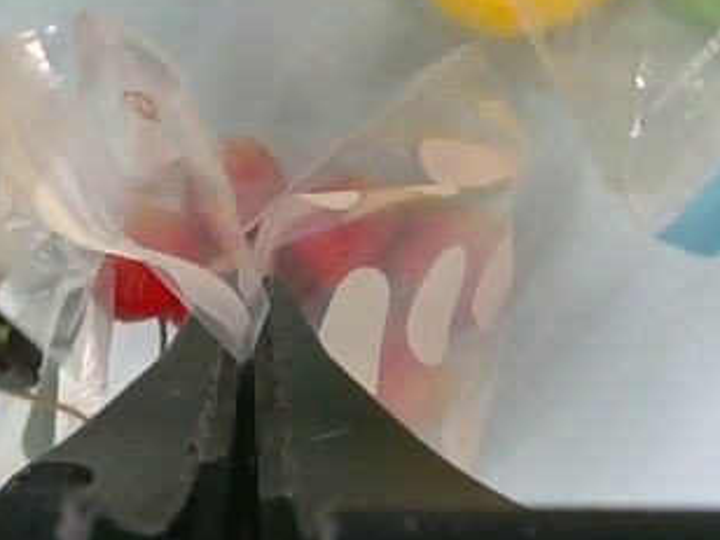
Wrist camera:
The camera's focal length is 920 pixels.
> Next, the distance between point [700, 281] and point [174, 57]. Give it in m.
around 0.219 m
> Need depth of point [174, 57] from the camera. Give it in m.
around 0.366 m
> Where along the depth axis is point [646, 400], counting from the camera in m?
around 0.320 m
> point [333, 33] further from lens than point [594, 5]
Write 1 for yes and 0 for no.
1
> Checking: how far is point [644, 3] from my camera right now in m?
around 0.300 m
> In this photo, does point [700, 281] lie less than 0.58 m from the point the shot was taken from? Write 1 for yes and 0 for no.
1
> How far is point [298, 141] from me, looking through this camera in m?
around 0.350 m
